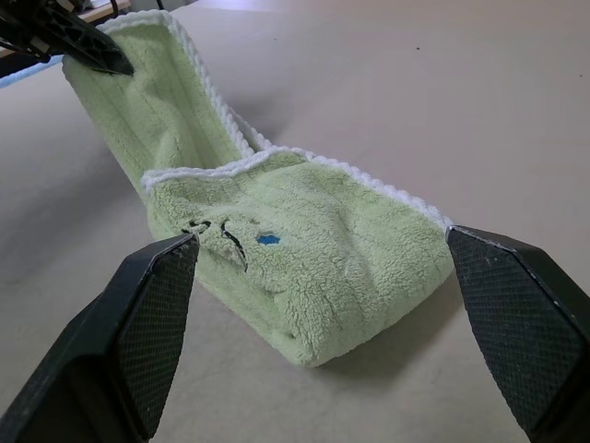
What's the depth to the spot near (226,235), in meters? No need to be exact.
0.16 meters.
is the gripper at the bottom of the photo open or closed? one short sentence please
it's open, with its two dark fingers spread wide apart.
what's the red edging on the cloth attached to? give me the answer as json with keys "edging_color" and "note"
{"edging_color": "white", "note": "the edging isn't red, it's white and runs along the border of the light green cloth"}
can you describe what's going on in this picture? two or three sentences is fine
a soft, fuzzy towel is partly folded on a plain pale surface, with a few dark marks and a small blue patch on it. two dark gripper fingers reach in from the bottom corners, and another dark gripper-like thing at the top left seems to be holding up one end of the towel.
